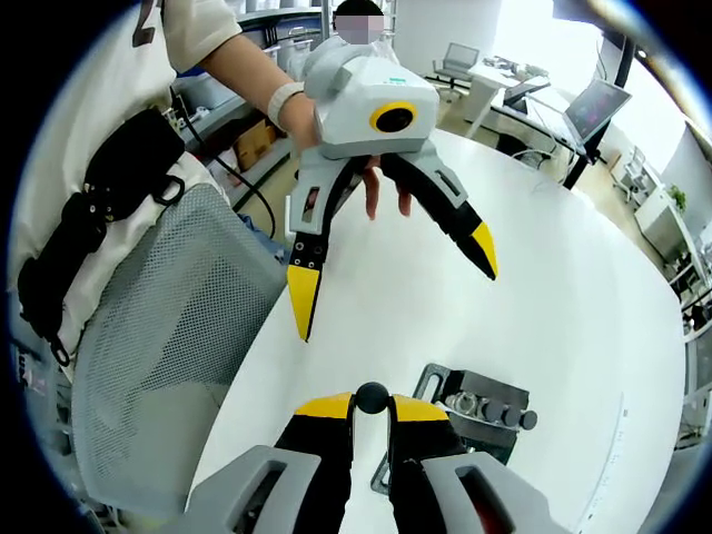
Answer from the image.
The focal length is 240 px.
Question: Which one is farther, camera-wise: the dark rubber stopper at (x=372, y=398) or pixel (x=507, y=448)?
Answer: pixel (x=507, y=448)

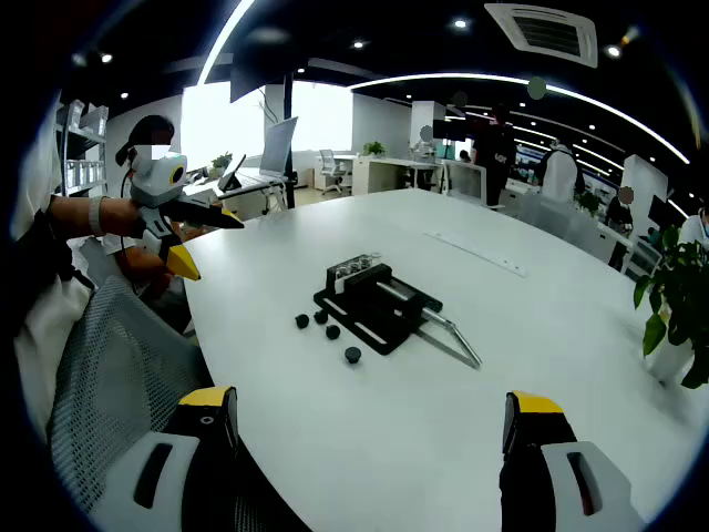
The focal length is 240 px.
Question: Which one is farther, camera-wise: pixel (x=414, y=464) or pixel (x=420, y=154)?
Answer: pixel (x=420, y=154)

